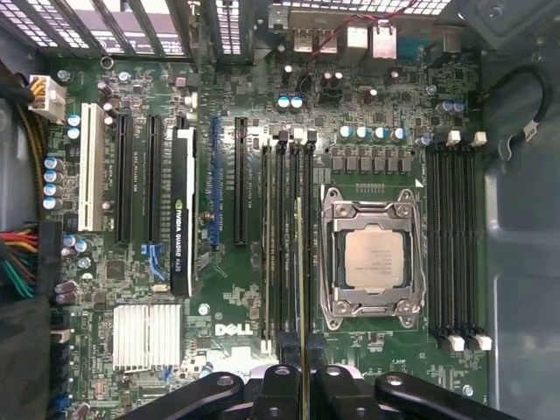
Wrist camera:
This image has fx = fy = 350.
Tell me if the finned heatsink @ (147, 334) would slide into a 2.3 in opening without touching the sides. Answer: yes
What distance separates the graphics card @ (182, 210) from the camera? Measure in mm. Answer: 178
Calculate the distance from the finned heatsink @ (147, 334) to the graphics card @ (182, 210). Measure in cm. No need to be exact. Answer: 11
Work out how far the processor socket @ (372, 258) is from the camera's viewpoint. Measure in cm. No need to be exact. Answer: 25
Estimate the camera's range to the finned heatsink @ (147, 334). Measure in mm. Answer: 232
